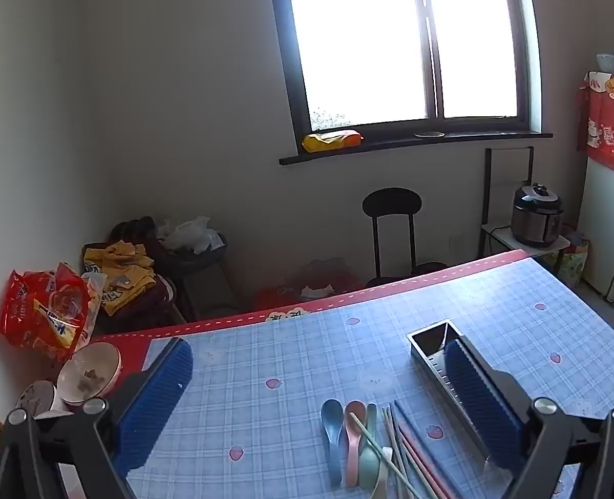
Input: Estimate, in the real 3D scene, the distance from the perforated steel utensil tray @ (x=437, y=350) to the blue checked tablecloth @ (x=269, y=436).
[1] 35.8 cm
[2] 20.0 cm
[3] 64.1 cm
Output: 1
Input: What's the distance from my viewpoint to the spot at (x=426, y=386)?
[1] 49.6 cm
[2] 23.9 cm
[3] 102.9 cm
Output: 1
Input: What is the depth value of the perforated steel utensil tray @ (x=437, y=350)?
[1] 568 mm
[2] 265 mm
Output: 1
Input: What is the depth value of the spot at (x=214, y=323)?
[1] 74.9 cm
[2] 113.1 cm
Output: 1
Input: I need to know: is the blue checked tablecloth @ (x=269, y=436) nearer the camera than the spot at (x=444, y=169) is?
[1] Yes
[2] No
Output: 1
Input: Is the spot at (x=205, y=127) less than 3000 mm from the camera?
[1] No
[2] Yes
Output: 2
